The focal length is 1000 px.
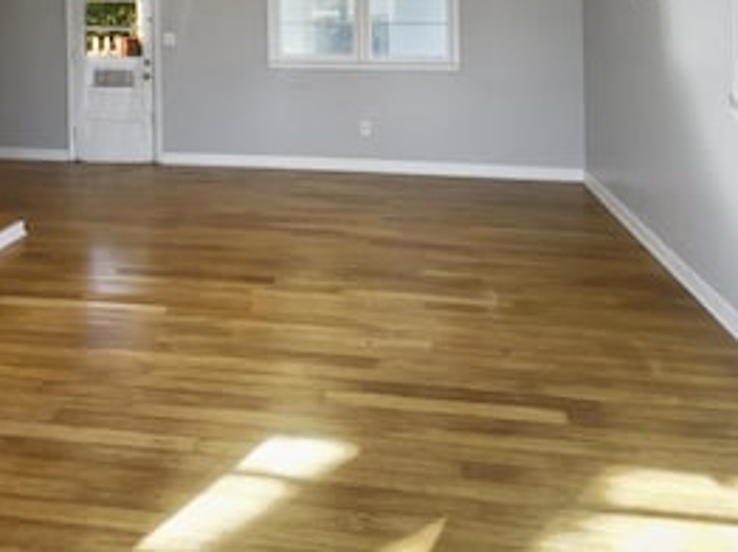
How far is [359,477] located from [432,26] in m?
6.31

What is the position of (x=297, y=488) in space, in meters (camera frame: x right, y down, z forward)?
(-0.23, 0.66, 3.18)

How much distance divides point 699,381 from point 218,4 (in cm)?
625

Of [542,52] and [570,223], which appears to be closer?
[570,223]

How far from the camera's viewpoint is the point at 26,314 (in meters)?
4.88

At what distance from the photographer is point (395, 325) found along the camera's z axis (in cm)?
486

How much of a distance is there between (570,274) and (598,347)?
4.27 feet

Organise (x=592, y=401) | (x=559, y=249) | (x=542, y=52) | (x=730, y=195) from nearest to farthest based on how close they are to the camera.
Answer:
(x=592, y=401), (x=730, y=195), (x=559, y=249), (x=542, y=52)

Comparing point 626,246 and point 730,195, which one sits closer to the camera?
point 730,195

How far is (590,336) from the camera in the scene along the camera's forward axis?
473 centimetres

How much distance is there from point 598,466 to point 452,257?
9.54 ft

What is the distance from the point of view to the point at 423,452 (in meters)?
3.47

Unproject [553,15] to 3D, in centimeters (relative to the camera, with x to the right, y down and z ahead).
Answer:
(157, -225, 865)

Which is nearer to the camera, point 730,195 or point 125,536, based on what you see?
point 125,536

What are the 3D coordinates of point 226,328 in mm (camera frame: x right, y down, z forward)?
(-684, 243, 4745)

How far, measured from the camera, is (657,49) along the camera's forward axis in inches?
238

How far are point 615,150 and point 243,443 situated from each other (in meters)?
4.86

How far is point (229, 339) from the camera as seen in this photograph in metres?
4.59

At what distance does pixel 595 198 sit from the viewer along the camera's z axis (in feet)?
26.5

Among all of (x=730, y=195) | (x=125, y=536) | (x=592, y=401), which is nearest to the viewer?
(x=125, y=536)

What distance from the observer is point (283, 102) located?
913 cm

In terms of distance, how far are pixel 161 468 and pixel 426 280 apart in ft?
8.69

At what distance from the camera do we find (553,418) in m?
3.76
